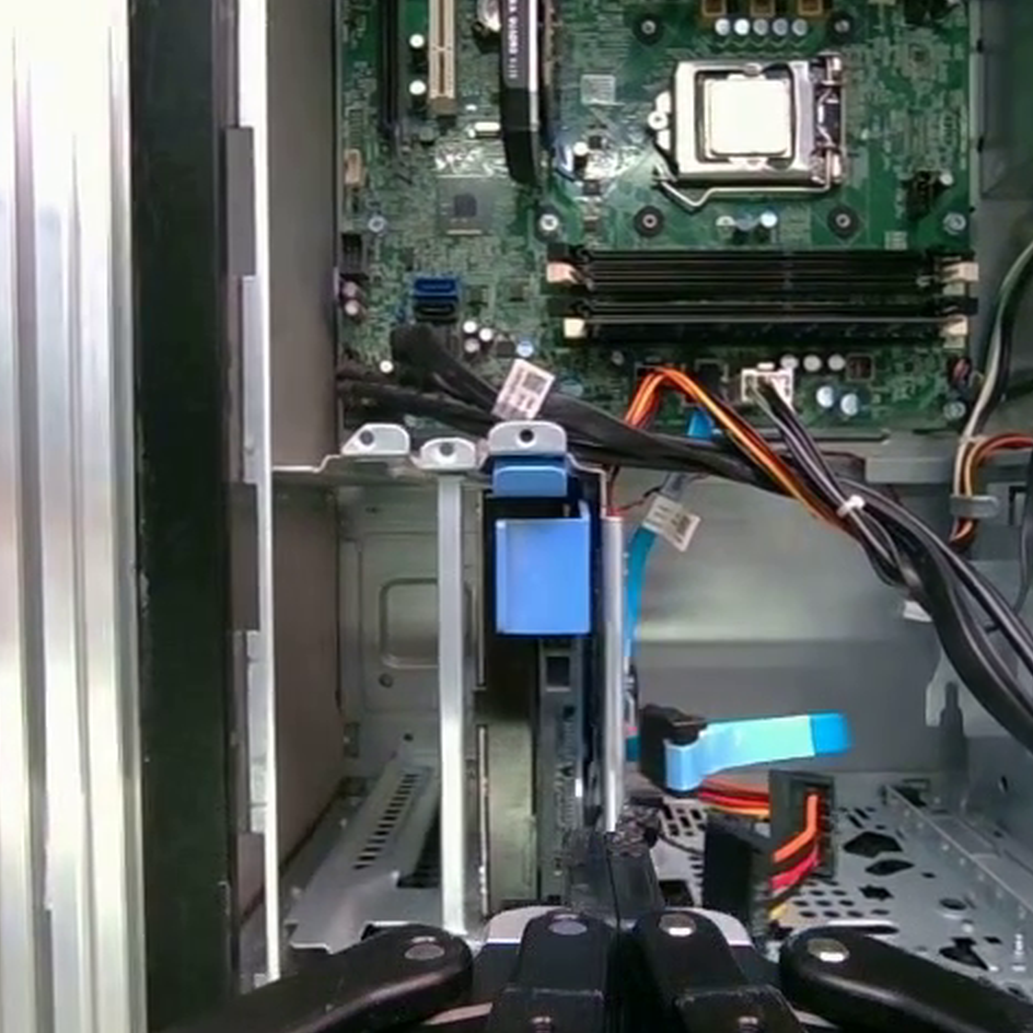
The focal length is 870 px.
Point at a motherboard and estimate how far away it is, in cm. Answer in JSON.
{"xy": [605, 187], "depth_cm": 33.4}
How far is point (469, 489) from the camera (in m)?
0.203
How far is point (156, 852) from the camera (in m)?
0.181
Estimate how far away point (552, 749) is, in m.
0.203
